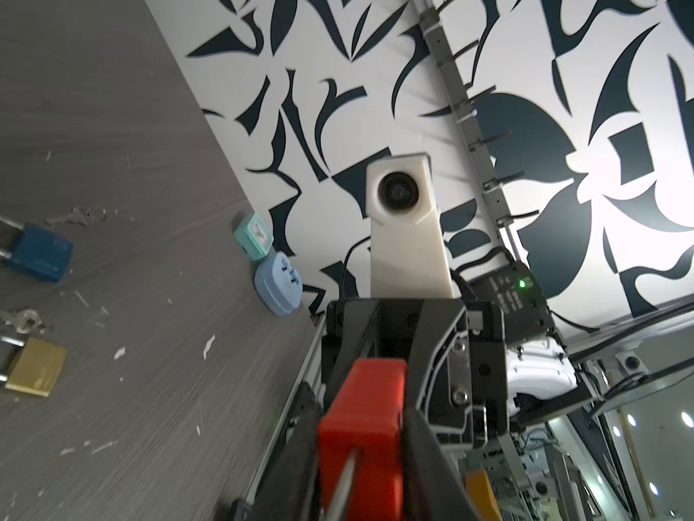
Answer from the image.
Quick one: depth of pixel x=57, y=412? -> ~26.1 cm
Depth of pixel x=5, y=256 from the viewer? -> ~25.6 cm
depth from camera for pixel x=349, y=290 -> ~75.7 cm
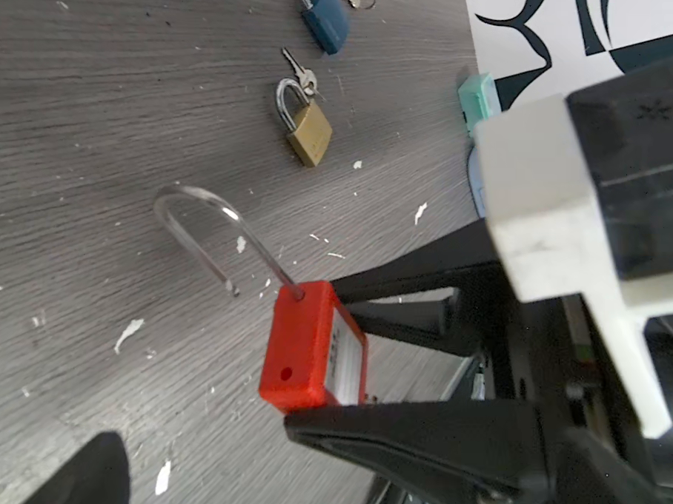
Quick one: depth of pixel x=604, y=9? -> ~62.5 cm
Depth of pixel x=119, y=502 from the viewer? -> ~10.1 cm
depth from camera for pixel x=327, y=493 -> ~32.2 cm
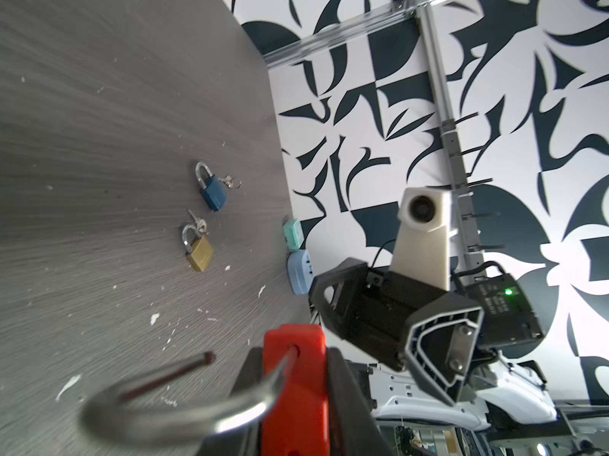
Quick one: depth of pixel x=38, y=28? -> ~17.6 cm
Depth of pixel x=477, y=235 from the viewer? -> ~66.8 cm
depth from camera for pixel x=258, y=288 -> ~45.3 cm
